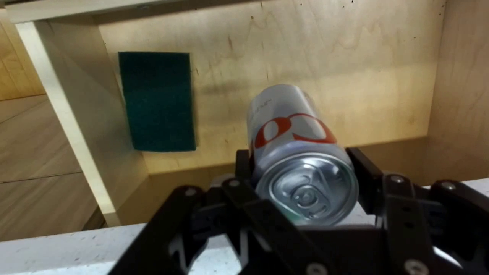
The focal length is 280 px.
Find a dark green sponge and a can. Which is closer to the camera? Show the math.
Dark green sponge: at (155, 71), depth ≈ 29.5 cm
Can: at (303, 176), depth ≈ 14.5 cm
Depths: 14.5 < 29.5
Answer: can
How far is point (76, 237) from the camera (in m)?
0.234
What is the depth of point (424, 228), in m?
0.090
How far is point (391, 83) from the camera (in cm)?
31.0
